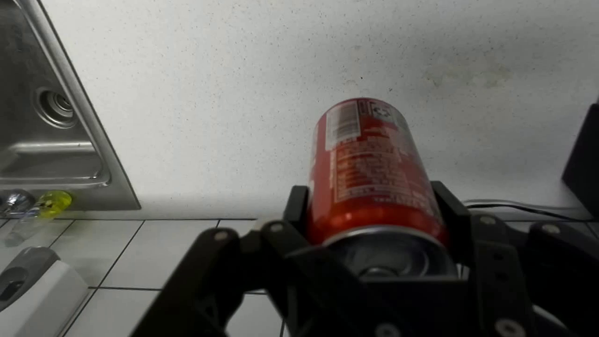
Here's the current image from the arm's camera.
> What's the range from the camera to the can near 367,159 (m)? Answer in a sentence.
Looking through the camera, the can near 367,159 is about 0.143m away.
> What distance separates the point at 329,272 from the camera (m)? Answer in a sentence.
The estimated depth of the point at 329,272 from the camera is 0.087m.
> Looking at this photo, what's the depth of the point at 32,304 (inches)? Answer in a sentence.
The point at 32,304 has a depth from the camera of 23.0in.
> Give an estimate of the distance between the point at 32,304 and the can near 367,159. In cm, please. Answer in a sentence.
The segment joining the point at 32,304 and the can near 367,159 has a length of 70.2cm.
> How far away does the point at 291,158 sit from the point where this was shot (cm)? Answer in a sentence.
In camera coordinates, the point at 291,158 has a depth of 71.9cm.
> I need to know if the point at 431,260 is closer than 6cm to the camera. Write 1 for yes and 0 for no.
0
